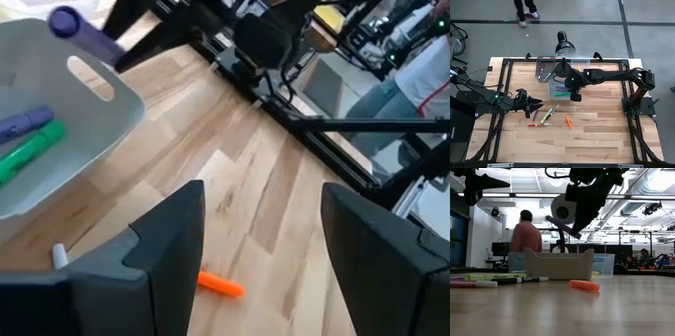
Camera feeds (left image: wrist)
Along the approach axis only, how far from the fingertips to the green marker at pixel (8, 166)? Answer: 0.168 m
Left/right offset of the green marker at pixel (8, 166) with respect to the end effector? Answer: 0.195 m left
